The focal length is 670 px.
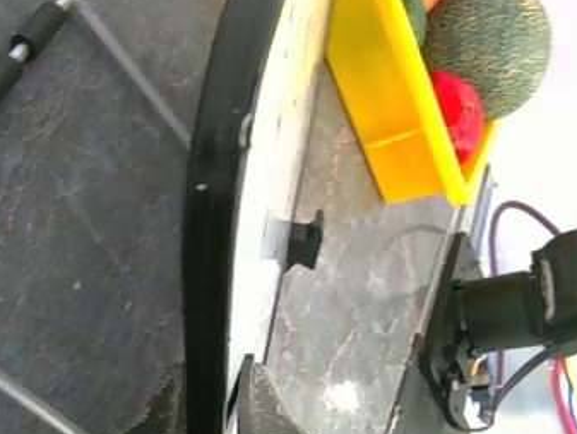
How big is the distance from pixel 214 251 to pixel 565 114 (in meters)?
0.765

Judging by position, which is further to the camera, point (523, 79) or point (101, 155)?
point (523, 79)

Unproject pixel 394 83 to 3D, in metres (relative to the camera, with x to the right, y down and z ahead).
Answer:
(0.069, -0.088, 0.469)

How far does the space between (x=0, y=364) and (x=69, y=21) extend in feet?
0.468

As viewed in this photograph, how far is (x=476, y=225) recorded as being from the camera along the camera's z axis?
0.735 metres

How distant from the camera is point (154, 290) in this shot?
27.3 centimetres

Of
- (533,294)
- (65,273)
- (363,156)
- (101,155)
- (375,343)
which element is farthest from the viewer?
(533,294)

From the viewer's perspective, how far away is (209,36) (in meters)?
0.362

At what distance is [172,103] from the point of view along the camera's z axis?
31.6 cm

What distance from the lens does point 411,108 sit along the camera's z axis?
0.470 metres

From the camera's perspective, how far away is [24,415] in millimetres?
203

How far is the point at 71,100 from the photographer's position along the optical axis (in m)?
0.260

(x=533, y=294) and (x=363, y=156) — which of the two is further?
(x=533, y=294)

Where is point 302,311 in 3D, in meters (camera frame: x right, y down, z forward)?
(0.007, 0.053, 0.374)

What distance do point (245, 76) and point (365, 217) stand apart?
1.259 feet

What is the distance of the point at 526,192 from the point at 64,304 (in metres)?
0.733

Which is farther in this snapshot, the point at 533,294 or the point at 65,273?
the point at 533,294

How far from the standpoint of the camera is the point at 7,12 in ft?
0.799

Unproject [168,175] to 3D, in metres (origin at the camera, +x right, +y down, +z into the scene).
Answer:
(-0.054, -0.018, 0.301)

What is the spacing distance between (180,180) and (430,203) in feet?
1.171

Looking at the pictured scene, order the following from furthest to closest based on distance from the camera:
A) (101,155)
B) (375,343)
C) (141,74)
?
(375,343)
(141,74)
(101,155)

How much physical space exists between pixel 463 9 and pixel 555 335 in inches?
10.22

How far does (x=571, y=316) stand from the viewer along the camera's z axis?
0.499 metres
